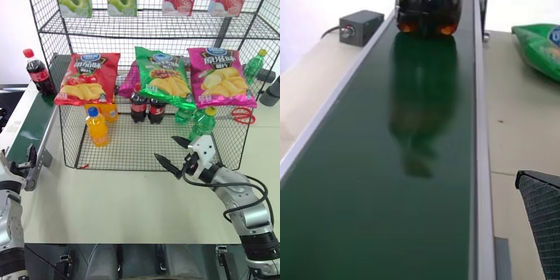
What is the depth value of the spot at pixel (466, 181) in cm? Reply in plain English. The spot at pixel (466, 181) has a depth from the camera of 16.8 cm.
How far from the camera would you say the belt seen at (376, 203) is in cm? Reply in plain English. Seen from the camera, the belt seen at (376, 203) lies at a depth of 14.9 cm.
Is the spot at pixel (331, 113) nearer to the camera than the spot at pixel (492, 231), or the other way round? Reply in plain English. In this photo, of the spot at pixel (492, 231) and the spot at pixel (331, 113), the one closer to the camera is the spot at pixel (492, 231).
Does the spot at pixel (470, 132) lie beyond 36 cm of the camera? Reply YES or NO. NO
